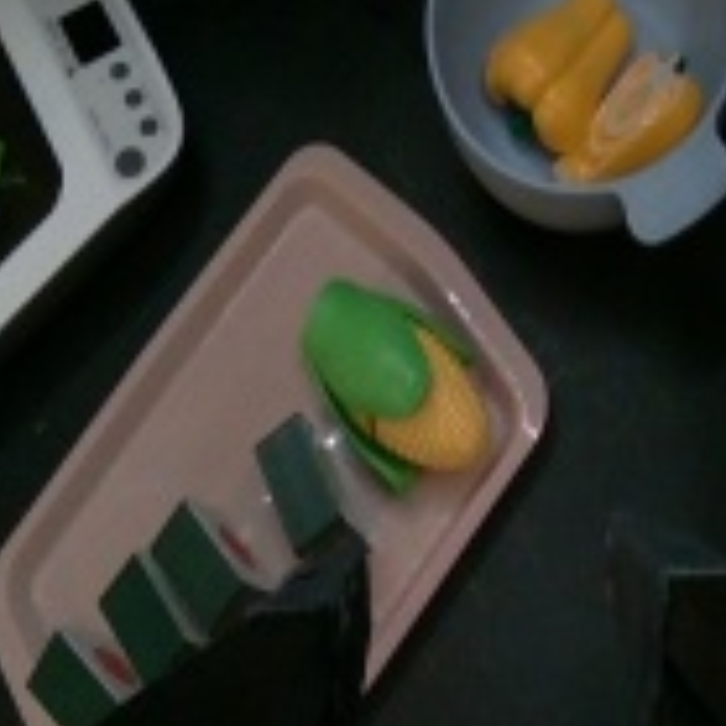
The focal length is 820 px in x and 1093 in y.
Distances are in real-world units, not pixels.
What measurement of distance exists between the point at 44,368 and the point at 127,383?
53mm

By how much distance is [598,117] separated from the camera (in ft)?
1.065

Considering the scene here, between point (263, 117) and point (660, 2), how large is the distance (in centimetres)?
18.0

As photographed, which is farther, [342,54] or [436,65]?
[342,54]

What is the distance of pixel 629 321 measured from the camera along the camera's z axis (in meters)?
0.319

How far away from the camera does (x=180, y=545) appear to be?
307mm

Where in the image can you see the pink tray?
(148, 509)

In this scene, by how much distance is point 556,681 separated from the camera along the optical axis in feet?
0.945

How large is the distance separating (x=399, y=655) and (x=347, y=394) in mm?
77

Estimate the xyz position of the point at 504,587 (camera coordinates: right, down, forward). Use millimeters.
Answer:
(53, 64, 303)

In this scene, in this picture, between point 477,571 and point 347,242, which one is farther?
point 347,242

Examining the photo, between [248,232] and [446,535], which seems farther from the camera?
[248,232]

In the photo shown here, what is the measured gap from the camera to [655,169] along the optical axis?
277 millimetres

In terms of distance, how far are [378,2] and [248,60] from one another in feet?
0.215

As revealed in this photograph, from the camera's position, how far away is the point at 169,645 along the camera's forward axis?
0.975ft

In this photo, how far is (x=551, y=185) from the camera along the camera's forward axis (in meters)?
0.290

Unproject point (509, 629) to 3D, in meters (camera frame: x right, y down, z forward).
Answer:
(0.055, 0.075, 0.298)

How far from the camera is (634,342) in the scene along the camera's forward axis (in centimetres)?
31.6
